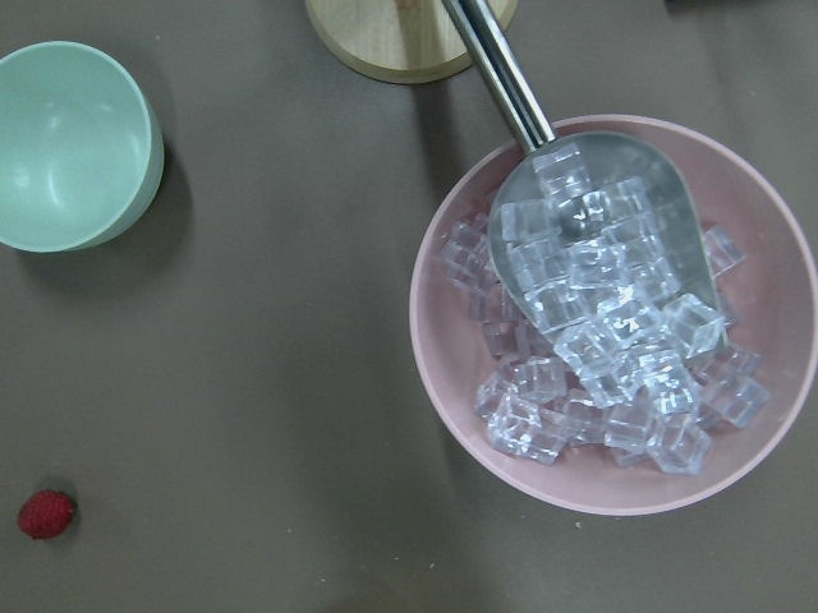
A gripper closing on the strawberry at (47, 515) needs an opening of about 3.2cm.
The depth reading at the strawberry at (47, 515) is 38.5cm.
